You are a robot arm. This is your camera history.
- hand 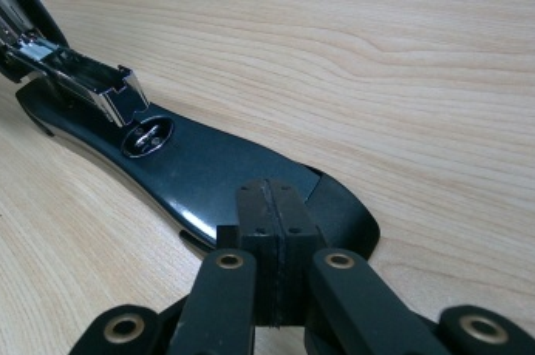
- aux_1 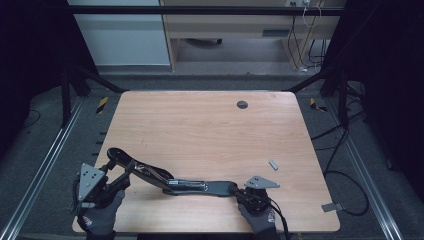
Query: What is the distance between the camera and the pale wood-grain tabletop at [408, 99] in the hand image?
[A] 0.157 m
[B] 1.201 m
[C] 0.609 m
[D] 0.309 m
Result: A
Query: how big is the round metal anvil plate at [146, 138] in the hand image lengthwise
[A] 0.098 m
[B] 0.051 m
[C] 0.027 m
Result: C
